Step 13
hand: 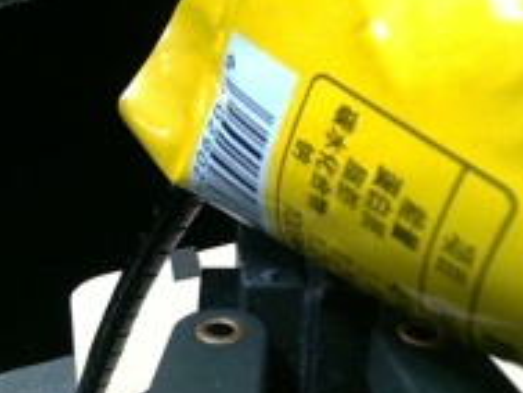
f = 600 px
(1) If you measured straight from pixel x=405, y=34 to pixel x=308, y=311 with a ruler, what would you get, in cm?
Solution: 4.0 cm
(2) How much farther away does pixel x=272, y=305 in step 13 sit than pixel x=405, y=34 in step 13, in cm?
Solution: 2.2 cm
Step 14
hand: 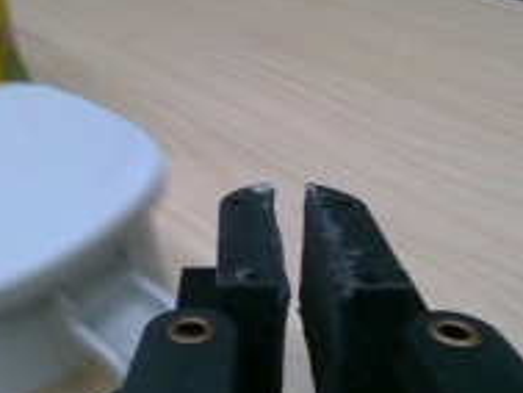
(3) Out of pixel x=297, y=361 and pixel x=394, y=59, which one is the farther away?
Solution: Pixel x=394, y=59
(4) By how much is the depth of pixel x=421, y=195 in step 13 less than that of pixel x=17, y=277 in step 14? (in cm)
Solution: 7.5 cm
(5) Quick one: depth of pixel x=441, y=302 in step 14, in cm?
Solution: 26.1 cm
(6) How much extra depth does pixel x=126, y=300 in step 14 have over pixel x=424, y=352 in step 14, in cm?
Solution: 8.0 cm
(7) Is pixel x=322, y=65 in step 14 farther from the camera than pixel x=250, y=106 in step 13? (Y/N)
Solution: Y
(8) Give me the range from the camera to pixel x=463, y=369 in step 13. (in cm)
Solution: 7.3 cm
